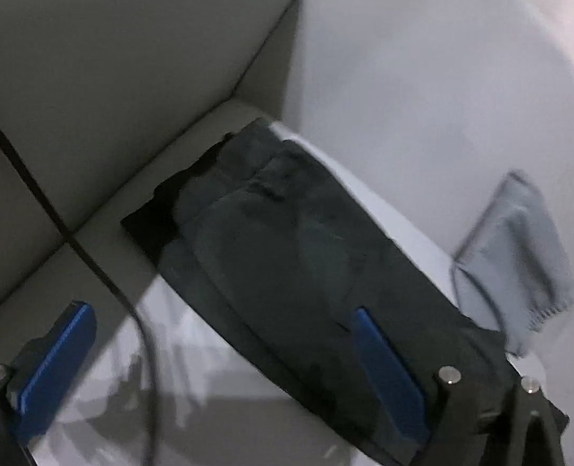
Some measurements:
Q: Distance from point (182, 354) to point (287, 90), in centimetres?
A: 46.9
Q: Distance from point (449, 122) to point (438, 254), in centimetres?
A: 22.8
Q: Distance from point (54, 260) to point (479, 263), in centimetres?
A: 57.9
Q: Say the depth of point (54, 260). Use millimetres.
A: 242
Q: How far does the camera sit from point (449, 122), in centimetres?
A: 47.4
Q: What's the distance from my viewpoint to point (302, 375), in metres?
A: 0.295
